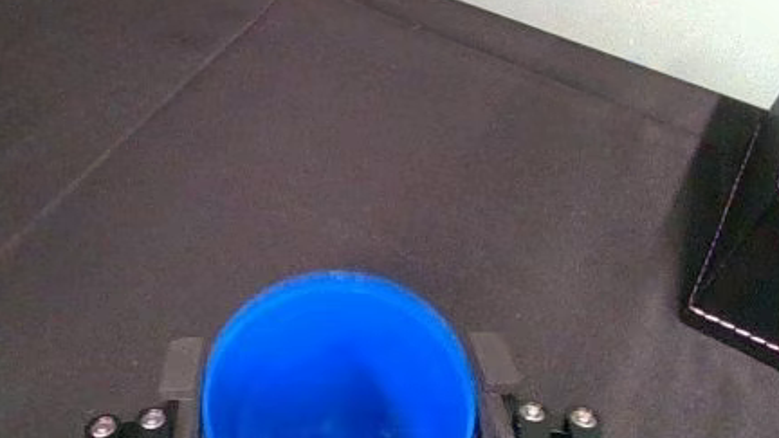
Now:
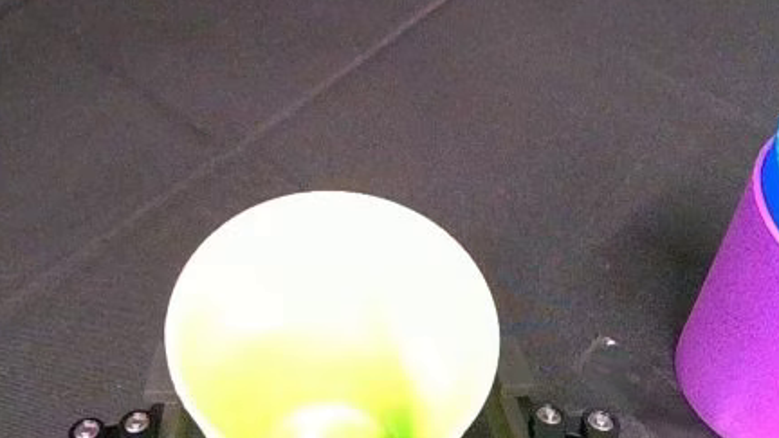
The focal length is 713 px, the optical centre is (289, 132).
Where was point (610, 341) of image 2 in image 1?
out of view
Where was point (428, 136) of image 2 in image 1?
[72, 315]
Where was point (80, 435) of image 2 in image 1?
on the gripper
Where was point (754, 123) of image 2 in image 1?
[372, 247]
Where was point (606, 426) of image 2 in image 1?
on the gripper
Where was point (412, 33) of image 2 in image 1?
[71, 198]
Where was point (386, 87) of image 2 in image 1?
[39, 265]
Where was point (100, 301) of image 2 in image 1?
out of view
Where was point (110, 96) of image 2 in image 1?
out of view
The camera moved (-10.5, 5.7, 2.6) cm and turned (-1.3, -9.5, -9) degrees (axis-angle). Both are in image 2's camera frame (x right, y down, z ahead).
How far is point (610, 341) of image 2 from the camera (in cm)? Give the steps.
In image 1: out of view, so can't triangulate
Depth ≈ 21.9 cm
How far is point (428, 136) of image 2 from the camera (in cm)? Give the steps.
In image 1: (72, 315)
Lens distortion: small
Corrected for the turn = (72, 315) rotated by (1.3, 9.5, 9) degrees = (173, 266)
Shift in x = 173 - 428 = -255 px
Pixels from centre = 173 - 289 = -116 px
Depth = (focal length · move right - pixels from centre · move ahead) / shift = (713 · (-10.5) - (-116) · 2.6) / (-255) = (-7486.5 - (-301.6)) / (-255) = -7184.9 / (-255) = 28.2 cm
